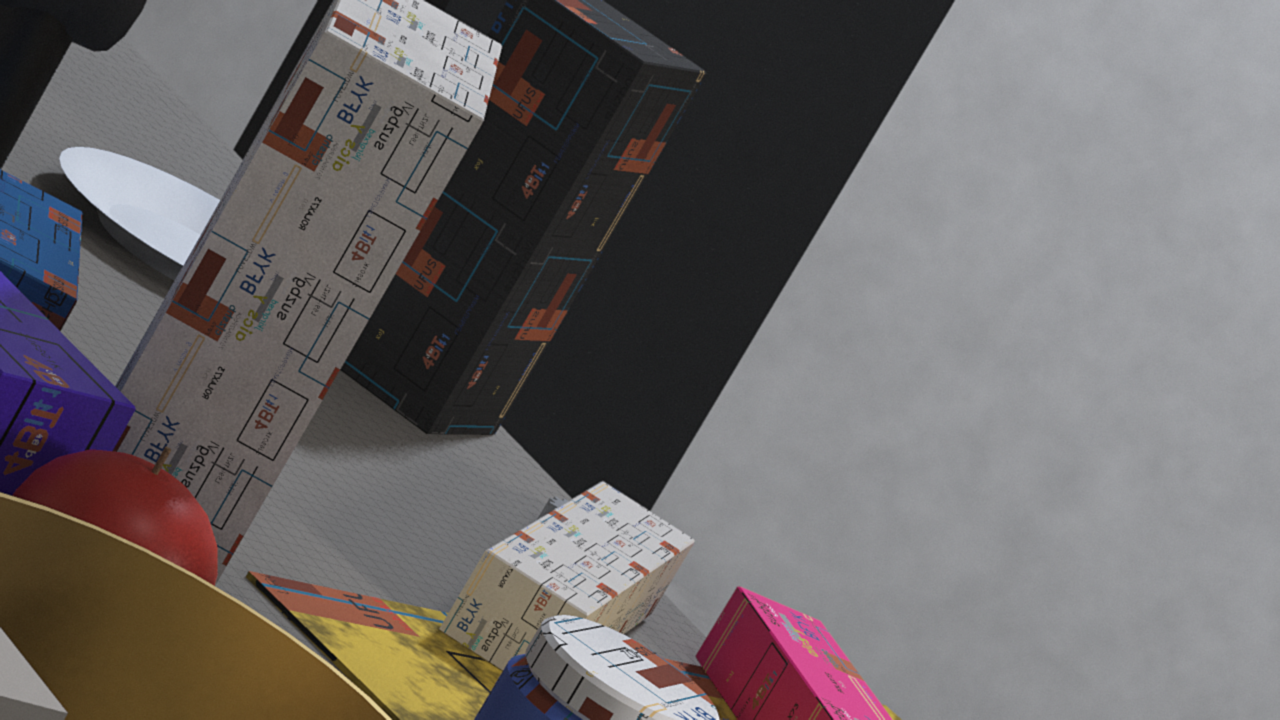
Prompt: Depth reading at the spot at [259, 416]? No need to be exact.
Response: It's 1.9 m away.

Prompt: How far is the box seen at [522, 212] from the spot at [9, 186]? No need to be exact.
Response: roughly 0.3 m

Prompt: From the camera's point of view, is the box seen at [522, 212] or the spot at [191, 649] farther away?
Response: The box seen at [522, 212] is the more distant one.

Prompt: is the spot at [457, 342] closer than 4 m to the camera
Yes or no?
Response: Yes.

